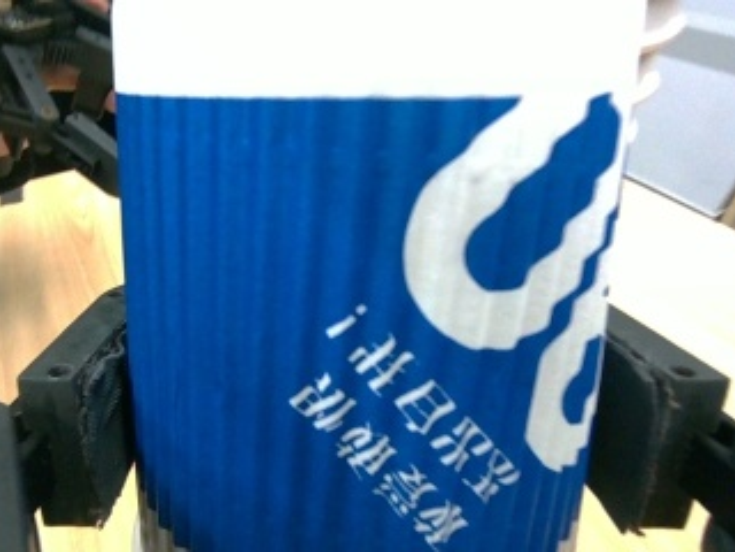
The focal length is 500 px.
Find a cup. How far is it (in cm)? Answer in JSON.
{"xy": [364, 300], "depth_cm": 5.0}
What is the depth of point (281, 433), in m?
0.06
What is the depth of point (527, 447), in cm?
5.7
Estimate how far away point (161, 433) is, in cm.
6.5
